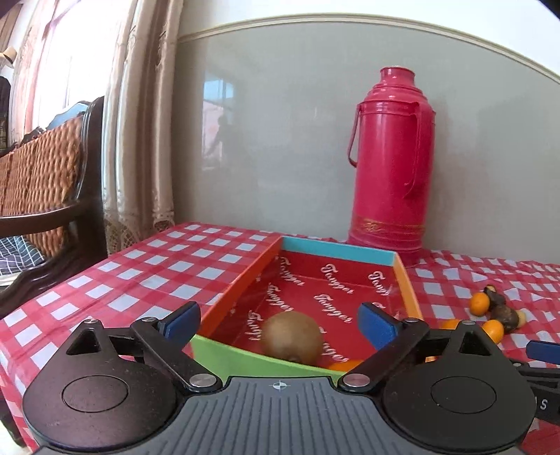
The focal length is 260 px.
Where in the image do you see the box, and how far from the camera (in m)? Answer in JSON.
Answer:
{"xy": [405, 280], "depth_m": 0.252}

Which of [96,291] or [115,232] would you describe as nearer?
[96,291]

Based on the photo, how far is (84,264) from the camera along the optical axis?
0.59m

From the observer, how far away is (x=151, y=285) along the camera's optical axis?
31.7cm

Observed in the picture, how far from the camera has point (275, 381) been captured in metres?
0.06

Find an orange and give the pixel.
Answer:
[345, 365]

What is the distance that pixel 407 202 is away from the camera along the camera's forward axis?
15.03 inches

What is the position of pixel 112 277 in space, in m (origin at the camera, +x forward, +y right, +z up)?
(0.325, -0.247, -0.052)

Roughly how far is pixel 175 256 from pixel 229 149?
31.3cm

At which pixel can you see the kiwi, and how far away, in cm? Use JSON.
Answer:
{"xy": [292, 337], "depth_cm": 19.0}

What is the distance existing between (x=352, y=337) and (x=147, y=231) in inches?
22.31

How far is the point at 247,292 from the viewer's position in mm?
260

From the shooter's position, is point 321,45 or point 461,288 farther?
point 321,45

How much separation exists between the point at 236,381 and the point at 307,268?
0.31 m

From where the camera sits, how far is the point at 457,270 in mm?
388

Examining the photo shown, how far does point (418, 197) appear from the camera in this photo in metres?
0.38

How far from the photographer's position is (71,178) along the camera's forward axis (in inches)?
22.28

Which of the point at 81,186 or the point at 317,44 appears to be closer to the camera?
the point at 317,44

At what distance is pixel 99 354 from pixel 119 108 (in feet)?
2.09

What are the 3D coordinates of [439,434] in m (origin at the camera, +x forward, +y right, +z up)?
(0.036, 0.033, -0.040)
